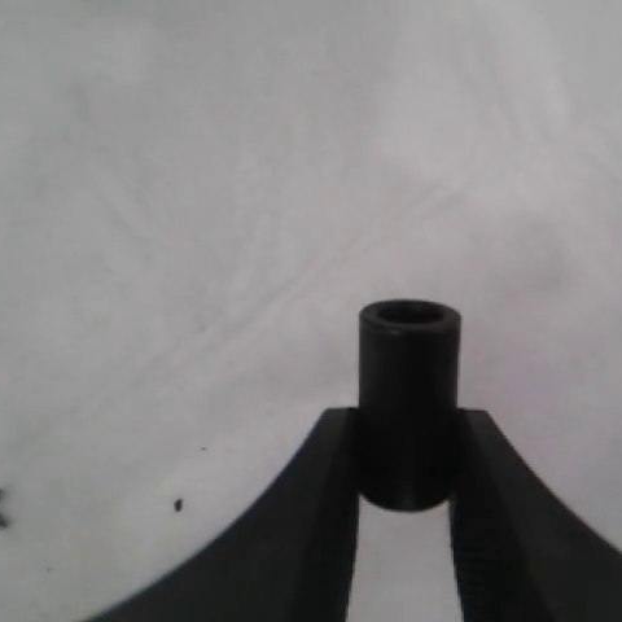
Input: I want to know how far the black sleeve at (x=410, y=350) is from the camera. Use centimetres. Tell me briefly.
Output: Along the camera's viewing axis, the black sleeve at (x=410, y=350) is 10.8 cm out.
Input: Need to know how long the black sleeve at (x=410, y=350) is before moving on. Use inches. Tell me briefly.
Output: The object referred to as the black sleeve at (x=410, y=350) is roughly 1.5 in long.
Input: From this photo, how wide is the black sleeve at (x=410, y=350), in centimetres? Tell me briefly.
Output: The black sleeve at (x=410, y=350) has a width of 1.7 cm.
